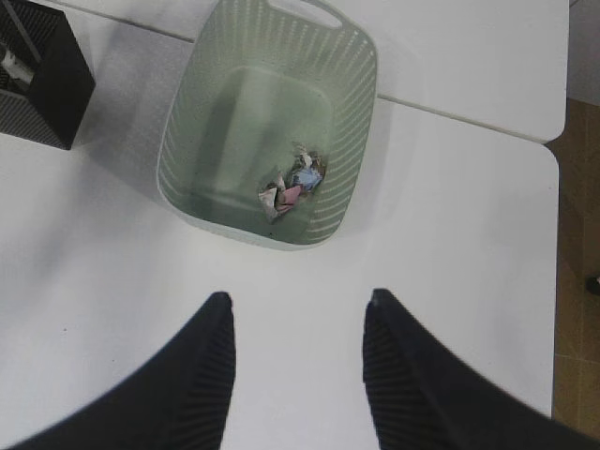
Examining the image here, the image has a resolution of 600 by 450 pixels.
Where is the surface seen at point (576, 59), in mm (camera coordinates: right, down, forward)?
(737, -397, 1251)

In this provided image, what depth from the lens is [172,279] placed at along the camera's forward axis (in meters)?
0.408

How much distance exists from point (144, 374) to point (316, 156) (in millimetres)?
384

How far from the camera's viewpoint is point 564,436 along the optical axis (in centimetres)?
6.1

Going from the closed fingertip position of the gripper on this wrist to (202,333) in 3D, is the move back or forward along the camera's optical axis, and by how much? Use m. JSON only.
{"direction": "back", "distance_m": 0.027}

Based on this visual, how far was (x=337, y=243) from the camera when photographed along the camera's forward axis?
446mm

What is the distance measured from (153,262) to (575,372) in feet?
4.279

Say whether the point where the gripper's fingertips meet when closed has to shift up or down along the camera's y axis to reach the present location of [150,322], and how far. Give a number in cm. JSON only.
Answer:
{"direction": "down", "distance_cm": 7.4}

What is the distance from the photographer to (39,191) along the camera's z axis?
0.406 meters

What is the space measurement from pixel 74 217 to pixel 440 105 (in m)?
0.387

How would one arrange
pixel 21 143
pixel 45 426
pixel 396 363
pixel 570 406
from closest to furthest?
pixel 396 363, pixel 45 426, pixel 21 143, pixel 570 406

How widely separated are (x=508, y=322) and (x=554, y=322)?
5.1 centimetres

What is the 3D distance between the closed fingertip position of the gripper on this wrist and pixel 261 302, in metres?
0.306

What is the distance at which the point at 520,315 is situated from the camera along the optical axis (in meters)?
0.465

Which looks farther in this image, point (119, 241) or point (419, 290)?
point (419, 290)

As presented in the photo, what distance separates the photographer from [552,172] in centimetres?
51.6

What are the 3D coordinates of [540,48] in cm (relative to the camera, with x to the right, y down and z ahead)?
(28.5, -19.0, 55.6)

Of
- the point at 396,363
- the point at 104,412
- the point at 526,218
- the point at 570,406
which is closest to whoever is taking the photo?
the point at 104,412

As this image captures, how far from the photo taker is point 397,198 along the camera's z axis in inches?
18.55

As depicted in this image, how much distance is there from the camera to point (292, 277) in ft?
1.410

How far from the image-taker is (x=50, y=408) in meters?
0.367

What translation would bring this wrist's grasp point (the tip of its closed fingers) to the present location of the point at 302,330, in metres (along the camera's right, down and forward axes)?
(0.001, 0.087, 0.299)

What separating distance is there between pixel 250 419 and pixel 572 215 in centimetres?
130.7

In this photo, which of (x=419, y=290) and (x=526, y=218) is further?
(x=526, y=218)

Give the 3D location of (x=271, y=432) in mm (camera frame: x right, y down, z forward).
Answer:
(-27, 192, 394)

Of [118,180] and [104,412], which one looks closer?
[104,412]

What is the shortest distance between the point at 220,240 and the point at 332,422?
0.189 meters
